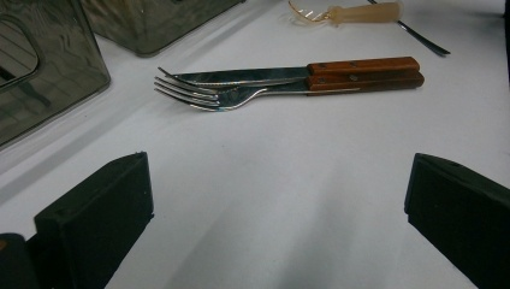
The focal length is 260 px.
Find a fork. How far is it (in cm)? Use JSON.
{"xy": [211, 99], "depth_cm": 18.0}
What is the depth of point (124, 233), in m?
0.070
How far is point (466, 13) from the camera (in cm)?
31.5
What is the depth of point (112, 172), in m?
0.070
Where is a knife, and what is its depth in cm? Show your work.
Location: (262, 76)
Edge pixels: (190, 82), (417, 63)
Size in pixels = sqrt((417 - 190)^2 + (82 - 63)^2) = 228 px
Real size ≈ 18.1 cm
Depth = focal length * real size / size in pixels = 260 * 18.1 / 228 = 20.6 cm
